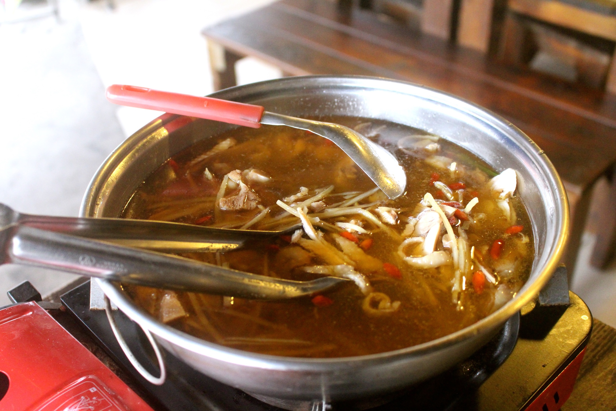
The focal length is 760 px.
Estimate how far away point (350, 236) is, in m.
0.50
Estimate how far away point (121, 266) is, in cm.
38.0
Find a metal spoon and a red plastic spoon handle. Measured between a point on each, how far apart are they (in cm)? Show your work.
Metal spoon: pixel (259, 116), depth: about 51.7 cm
Red plastic spoon handle: pixel (186, 105), depth: about 51.2 cm
Gap across the image: about 5.0 cm
Depth gap = 51.7 - 51.2 = 0.5 cm
Straight-line distance = sqrt(gap across the image^2 + depth gap^2) = sqrt(5.0^2 + 0.5^2) = 5.0 cm
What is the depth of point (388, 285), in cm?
47.4
